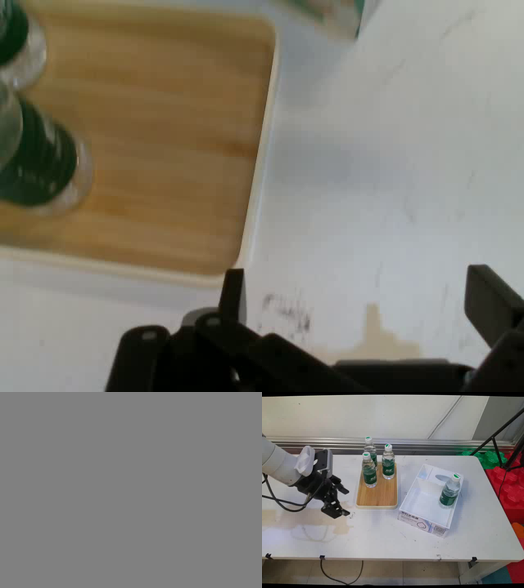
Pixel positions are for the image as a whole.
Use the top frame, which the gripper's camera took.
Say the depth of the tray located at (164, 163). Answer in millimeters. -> 350
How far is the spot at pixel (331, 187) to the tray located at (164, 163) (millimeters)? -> 118
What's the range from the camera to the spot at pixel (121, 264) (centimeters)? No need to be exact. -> 34
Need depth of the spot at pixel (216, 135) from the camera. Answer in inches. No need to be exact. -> 14
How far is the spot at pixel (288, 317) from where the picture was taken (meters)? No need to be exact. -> 0.32
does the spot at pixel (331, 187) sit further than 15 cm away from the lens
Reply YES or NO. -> YES.
